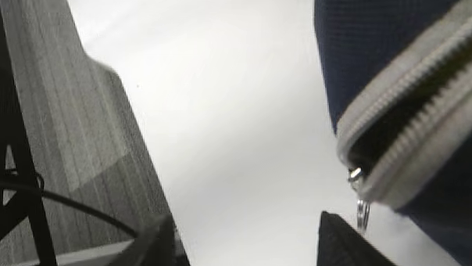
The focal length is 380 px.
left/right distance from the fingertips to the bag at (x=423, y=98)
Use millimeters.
right: 38
